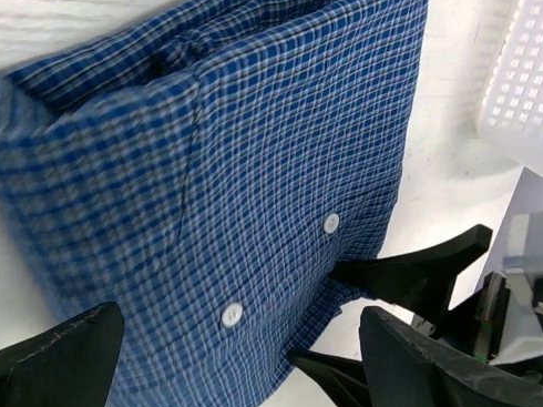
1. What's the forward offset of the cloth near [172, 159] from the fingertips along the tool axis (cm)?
It's 4.7 centimeters.
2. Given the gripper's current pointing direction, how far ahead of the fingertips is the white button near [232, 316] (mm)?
43 millimeters or so.
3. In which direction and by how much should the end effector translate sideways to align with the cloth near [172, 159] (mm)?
24 millimeters to the left.
